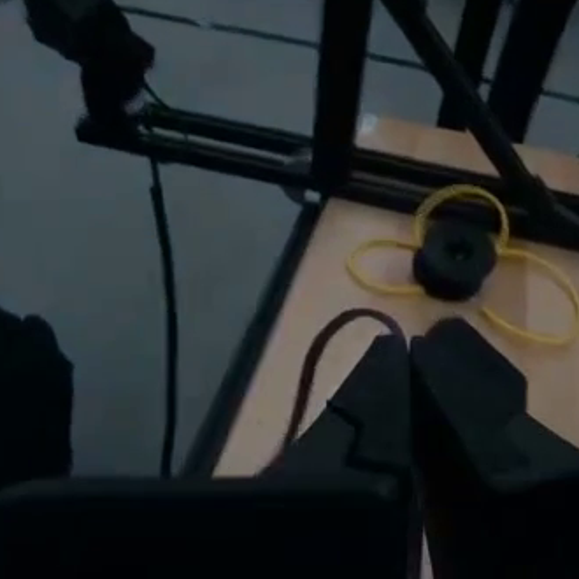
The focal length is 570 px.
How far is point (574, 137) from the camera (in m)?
2.187
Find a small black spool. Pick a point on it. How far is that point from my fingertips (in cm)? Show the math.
Where the fingertips would meet: at (399, 362), depth ~ 10.9 cm
Small black spool: at (455, 257), depth ~ 49.6 cm
Ahead = object depth - fingertip depth = 49.6 - 10.9 = 38.7 cm
Right of the fingertips ~ 8.6 cm
Down from the fingertips ~ -2.6 cm
Total distance = sqrt(ahead**2 + right**2 + down**2) = sqrt(38.7**2 + 8.6**2 + (-2.6)**2) = 39.7 cm
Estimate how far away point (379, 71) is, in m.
2.408
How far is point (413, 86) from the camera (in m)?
2.343
